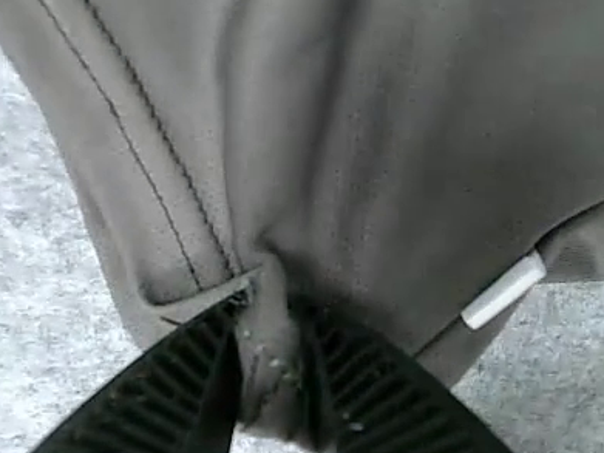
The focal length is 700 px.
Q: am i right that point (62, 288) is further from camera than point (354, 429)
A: yes
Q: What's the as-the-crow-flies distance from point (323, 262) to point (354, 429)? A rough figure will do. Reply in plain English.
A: In the real scene, point (323, 262) and point (354, 429) are separated by 52 millimeters, point to point.
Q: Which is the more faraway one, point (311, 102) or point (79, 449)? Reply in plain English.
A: Of the two, point (311, 102) and point (79, 449), the farther is point (311, 102).
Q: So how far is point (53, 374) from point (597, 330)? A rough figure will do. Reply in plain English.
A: The straight-line distance between point (53, 374) and point (597, 330) is 139 millimeters.
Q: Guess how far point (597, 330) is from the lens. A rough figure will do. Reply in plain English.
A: In this image, the depth of point (597, 330) is roughly 180 millimeters.
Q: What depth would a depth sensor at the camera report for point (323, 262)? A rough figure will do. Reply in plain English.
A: The camera sees point (323, 262) at a depth of 142 millimeters.
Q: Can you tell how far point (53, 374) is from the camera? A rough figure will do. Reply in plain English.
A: The distance between the lens and point (53, 374) is 183 millimeters.
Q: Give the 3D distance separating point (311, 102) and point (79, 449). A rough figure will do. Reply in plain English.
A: Point (79, 449) lies at a distance from point (311, 102) of about 71 millimeters.
